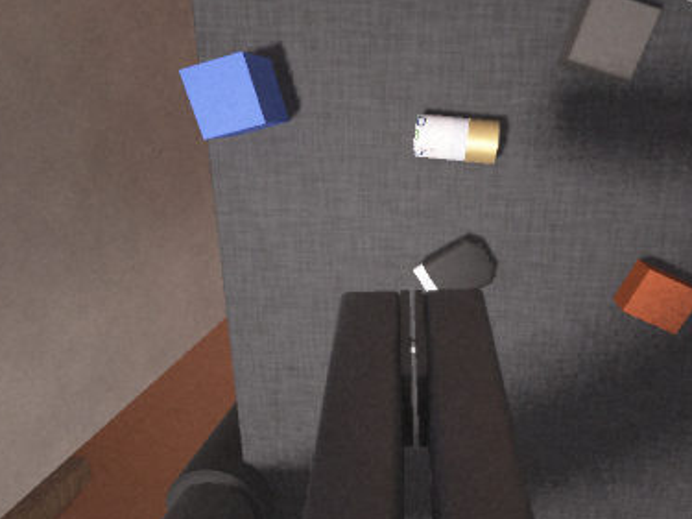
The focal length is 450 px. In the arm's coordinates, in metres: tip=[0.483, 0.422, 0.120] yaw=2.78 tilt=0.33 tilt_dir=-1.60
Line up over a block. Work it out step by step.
Block: at (608, 36)
Where the gripper would land: (444, 177)
Offset right in the image ≈ 0.087 m
Offset up in the image ≈ 0.079 m
Image right, in the arm's axes = (cos(yaw), sin(yaw)) = (cos(2.78), sin(2.78)) = (-0.935, 0.354)
Image up, in the arm's axes = (-sin(yaw), cos(yaw)) = (-0.354, -0.935)
Move = offset right * image right + offset up * image up = 0.087 * (-0.935, 0.354) + 0.079 * (-0.354, -0.935) = (-0.109, -0.043) m
Goal = tip + move = (0.483, 0.422) + (-0.109, -0.043) = (0.374, 0.379) m
Distance to move = sqrt((-0.109)^2 + (-0.043)^2) = 0.117 m
Already lined up (within 0.02 m)? 0.117 >= 0.02, so no
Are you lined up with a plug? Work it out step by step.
Plug: at (456, 266)
Where the gripper would land: (444, 177)
Offset right in the image ≈ 0.008 m
Offset up in the image ≈ -0.059 m
Image right, in the arm's axes = (cos(yaw), sin(yaw)) = (cos(2.78), sin(2.78)) = (-0.935, 0.354)
Image up, in the arm's axes = (-sin(yaw), cos(yaw)) = (-0.354, -0.935)
Move = offset right * image right + offset up * image up = 0.008 * (-0.935, 0.354) + (-0.059) * (-0.354, -0.935) = (0.013, 0.058) m
Goal = tip + move = (0.483, 0.422) + (0.013, 0.058) = (0.496, 0.480) m
Distance to move = sqrt(0.013^2 + 0.058^2) = 0.059 m
Lined up (within 0.02 m)? 0.059 >= 0.02, so no
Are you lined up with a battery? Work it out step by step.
Battery: at (456, 139)
Where the gripper would land: (444, 177)
Offset right in the image ≈ 0.008 m
Offset up in the image ≈ 0.027 m
Image right, in the arm's axes = (cos(yaw), sin(yaw)) = (cos(2.78), sin(2.78)) = (-0.935, 0.354)
Image up, in the arm's axes = (-sin(yaw), cos(yaw)) = (-0.354, -0.935)
Move = offset right * image right + offset up * image up = 0.008 * (-0.935, 0.354) + 0.027 * (-0.354, -0.935) = (-0.017, -0.022) m
Goal = tip + move = (0.483, 0.422) + (-0.017, -0.022) = (0.466, 0.400) m
Distance to move = sqrt((-0.017)^2 + (-0.022)^2) = 0.028 m
Lined up (within 0.02 m)? 0.028 >= 0.02, so no
